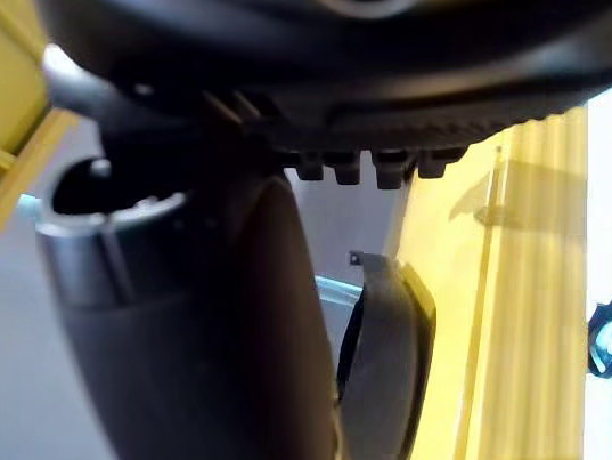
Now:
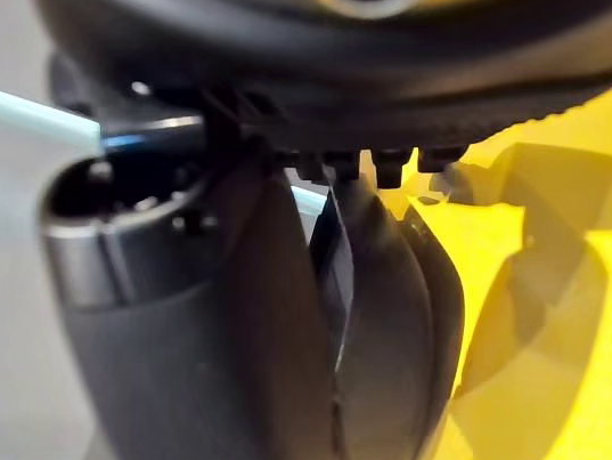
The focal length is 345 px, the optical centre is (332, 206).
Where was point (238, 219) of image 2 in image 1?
on the gripper
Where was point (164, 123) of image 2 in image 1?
moved
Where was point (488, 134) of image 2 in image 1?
on the gripper
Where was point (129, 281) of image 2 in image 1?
on the gripper
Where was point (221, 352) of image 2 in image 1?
on the gripper
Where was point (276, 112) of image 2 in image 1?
on the gripper
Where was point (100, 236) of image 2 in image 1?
on the gripper
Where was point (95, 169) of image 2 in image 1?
on the gripper
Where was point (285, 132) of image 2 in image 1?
on the gripper
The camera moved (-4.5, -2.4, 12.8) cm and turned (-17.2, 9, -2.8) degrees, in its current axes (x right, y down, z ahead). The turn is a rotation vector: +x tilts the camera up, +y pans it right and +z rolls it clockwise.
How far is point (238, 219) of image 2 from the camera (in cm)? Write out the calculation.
Same point in image 1: it moves with the camera, so can't triangulate
Estimated depth ≈ 5.5 cm
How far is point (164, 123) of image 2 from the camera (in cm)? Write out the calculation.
Same point in image 1: it moved, so can't triangulate
Estimated depth ≈ 5.9 cm
